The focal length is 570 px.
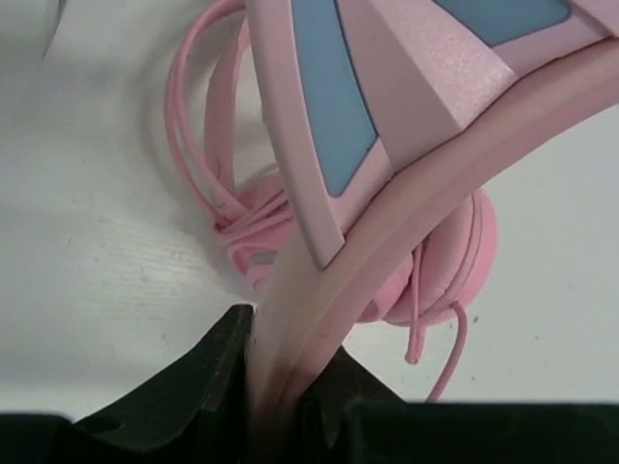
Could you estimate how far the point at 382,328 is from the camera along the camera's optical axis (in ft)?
1.322

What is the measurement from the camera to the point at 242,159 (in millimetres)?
352

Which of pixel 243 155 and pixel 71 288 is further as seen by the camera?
pixel 243 155

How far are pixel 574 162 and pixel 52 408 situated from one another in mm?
437

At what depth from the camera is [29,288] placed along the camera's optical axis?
303mm

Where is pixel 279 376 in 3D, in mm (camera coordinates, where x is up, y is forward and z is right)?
(-24, 94, -5)

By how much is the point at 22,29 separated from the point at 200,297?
6.96 inches

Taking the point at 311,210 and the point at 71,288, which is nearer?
the point at 311,210

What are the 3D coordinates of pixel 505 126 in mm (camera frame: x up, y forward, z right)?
(15, 84, 29)

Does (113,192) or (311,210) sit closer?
(311,210)

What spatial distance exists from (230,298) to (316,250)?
0.886ft

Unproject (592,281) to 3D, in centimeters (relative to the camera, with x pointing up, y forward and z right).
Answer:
(-4.4, 49.9, 24.9)

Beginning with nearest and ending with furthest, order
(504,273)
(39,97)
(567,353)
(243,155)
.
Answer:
(39,97) < (243,155) < (504,273) < (567,353)

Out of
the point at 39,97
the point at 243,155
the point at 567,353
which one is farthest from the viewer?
the point at 567,353

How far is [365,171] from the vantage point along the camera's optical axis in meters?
0.090

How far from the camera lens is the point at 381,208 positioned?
0.089 metres

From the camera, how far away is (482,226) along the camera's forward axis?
31.0 cm

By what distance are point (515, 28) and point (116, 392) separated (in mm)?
306

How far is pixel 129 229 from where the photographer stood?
0.326m

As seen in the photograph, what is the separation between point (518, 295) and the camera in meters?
0.460

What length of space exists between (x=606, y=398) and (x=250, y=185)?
1.333 feet

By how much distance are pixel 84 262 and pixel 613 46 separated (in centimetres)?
29.2

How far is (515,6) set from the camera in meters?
0.085
